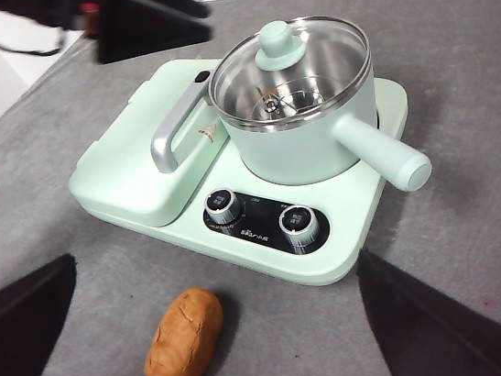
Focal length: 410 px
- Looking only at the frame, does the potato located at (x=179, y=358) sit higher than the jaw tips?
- No.
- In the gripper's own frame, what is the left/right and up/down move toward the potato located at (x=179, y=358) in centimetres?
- Left 3.3 cm / down 21.3 cm.
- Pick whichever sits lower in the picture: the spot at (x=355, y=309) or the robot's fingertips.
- The spot at (x=355, y=309).
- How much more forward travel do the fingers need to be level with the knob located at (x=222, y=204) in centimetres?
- Approx. 26.8 cm.
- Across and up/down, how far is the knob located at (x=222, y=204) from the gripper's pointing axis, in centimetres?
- Right 0.5 cm / down 11.3 cm.
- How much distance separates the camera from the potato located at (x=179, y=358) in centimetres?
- Approx. 36.0 cm.
